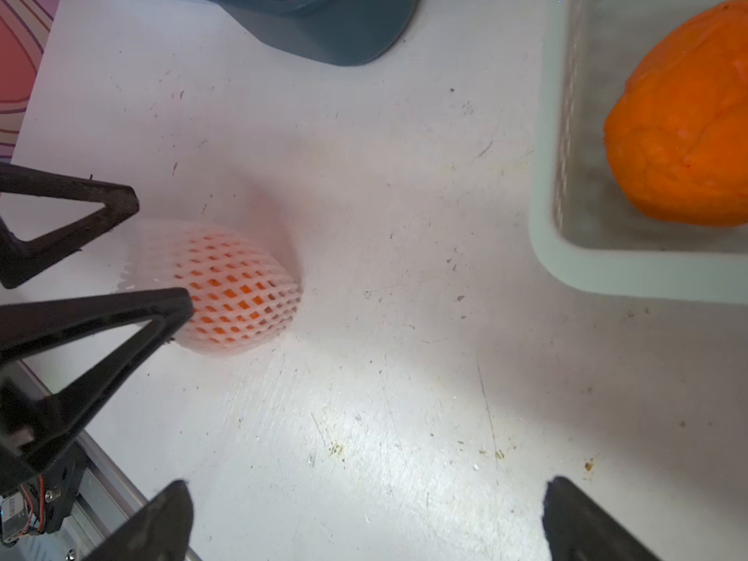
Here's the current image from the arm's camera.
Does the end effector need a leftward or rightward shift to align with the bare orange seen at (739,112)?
right

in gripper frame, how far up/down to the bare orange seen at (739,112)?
8.3 cm up

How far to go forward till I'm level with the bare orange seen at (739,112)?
5.9 cm

